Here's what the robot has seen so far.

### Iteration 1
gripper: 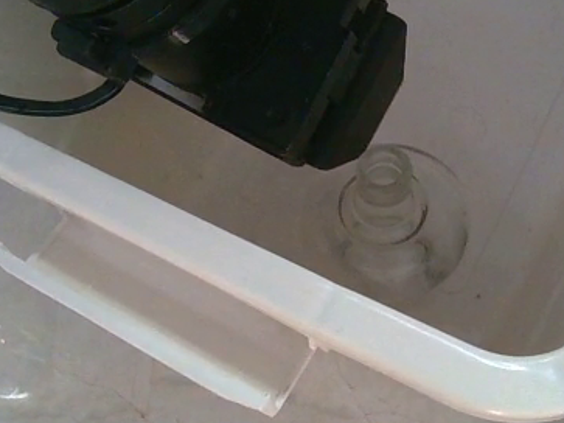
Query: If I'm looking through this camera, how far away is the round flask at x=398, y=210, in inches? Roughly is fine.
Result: 10 inches

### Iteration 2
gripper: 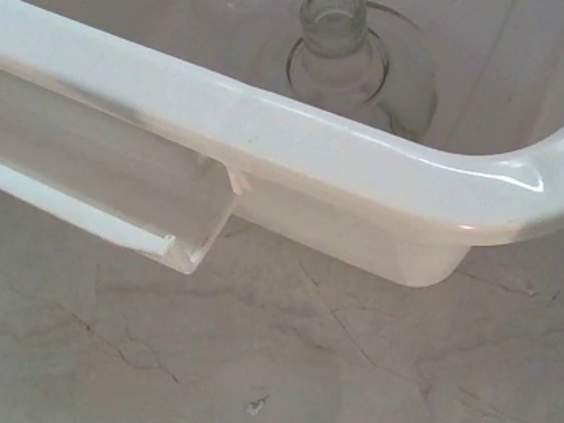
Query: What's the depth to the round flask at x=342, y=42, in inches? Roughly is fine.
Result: 8 inches

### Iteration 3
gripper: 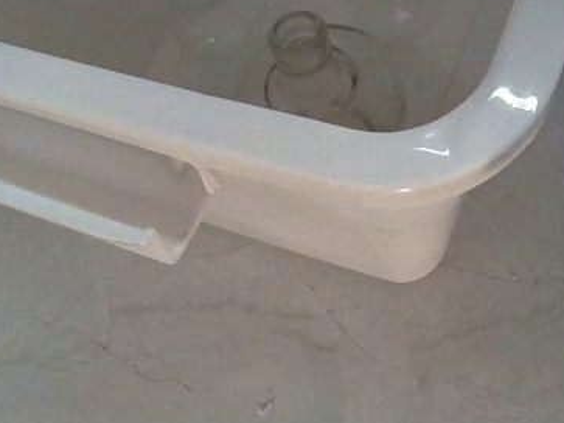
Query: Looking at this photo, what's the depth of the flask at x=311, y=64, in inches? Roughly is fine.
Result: 9 inches

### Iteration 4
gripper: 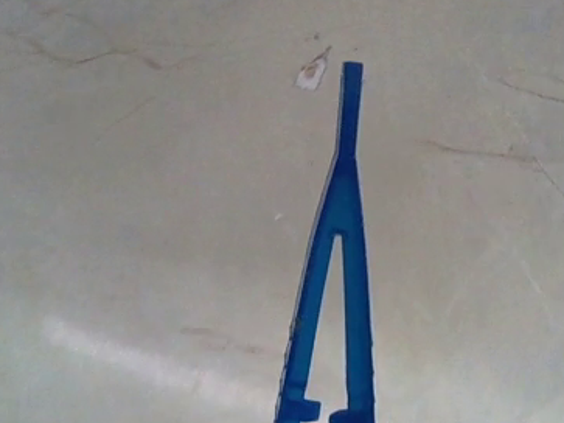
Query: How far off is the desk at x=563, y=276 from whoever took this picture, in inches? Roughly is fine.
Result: 6 inches
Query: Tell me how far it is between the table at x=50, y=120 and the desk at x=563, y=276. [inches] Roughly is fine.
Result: 5 inches

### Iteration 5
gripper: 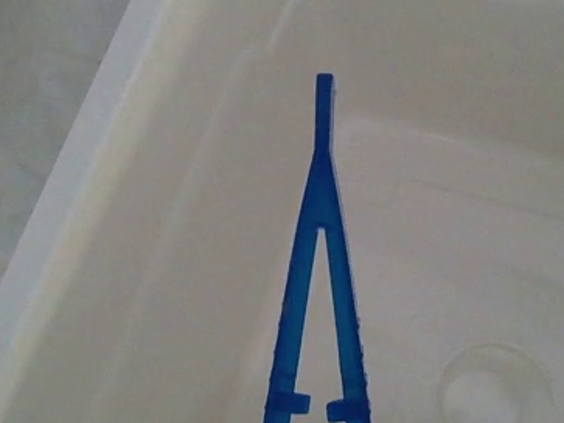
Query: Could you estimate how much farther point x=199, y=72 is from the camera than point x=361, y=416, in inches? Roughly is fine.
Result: 5 inches
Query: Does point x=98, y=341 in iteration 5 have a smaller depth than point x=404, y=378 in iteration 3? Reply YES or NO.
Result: YES
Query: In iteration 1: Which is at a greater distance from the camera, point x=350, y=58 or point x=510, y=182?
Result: Point x=510, y=182

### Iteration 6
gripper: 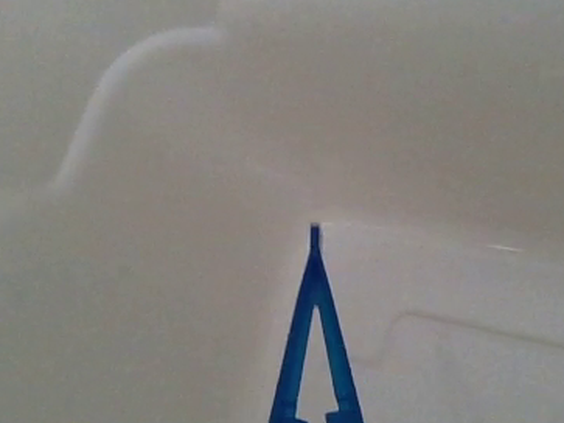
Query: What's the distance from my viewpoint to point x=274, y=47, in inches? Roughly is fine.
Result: 5 inches
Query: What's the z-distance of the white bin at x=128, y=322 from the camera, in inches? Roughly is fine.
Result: 6 inches
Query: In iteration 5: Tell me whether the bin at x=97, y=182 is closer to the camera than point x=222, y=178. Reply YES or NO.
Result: YES
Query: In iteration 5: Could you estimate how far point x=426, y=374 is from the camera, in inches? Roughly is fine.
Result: 12 inches
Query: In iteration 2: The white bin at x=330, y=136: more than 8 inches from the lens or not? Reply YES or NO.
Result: NO
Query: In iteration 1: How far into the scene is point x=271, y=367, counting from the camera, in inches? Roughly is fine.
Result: 6 inches
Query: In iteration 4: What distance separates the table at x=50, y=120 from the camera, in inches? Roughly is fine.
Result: 6 inches
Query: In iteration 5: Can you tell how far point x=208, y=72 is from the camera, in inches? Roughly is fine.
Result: 8 inches
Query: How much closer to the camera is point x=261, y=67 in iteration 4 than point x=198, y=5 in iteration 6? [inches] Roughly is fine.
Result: 6 inches
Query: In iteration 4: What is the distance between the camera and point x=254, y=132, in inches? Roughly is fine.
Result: 6 inches
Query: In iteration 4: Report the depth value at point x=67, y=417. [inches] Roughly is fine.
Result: 6 inches
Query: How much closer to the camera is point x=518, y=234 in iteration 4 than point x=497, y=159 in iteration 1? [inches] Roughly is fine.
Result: 7 inches
